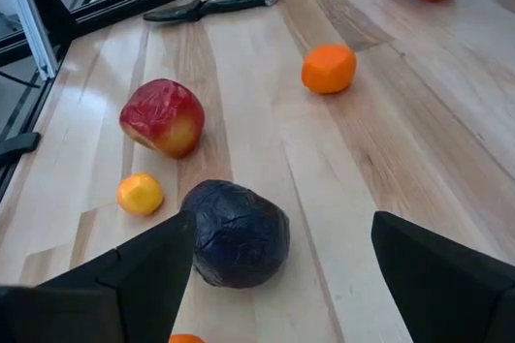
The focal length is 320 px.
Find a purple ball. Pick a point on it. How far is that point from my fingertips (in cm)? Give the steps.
Where the fingertips would meet: pixel (286, 224), depth ≈ 10.9 cm
Purple ball: pixel (235, 234), depth ≈ 15.2 cm
Ahead = object depth - fingertip depth = 15.2 - 10.9 = 4.3 cm
Right of the fingertips ≈ -2.1 cm
Down from the fingertips ≈ 1.2 cm
Total distance = √(ahead² + right² + down²) = √(4.3² + (-2.1)² + 1.2²) = 4.9 cm
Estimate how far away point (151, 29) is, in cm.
45.0
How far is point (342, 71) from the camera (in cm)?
24.4
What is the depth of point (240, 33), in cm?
37.2
